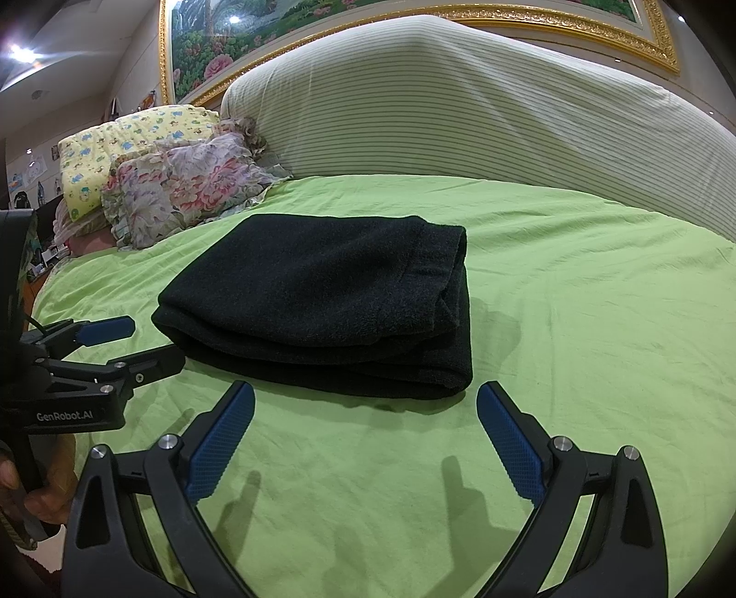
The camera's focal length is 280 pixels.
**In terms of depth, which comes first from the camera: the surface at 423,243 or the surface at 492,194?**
The surface at 423,243 is closest.

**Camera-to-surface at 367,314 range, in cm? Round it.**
Looks like 16 cm.

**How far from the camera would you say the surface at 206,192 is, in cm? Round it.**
About 51 cm.

